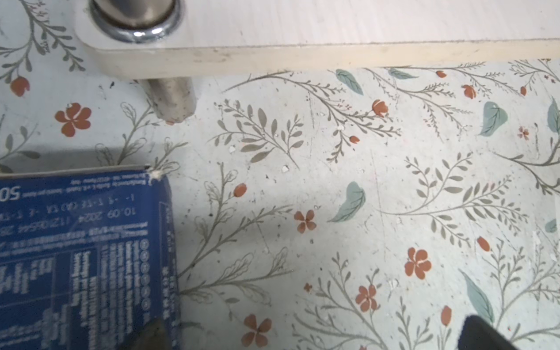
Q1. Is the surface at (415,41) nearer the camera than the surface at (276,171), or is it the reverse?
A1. surface at (415,41)

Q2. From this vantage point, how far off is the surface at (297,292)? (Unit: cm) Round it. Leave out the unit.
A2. 15

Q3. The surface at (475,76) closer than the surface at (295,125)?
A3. No

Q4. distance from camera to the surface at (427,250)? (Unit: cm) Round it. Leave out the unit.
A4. 17

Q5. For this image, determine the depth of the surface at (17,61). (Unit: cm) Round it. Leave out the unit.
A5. 17

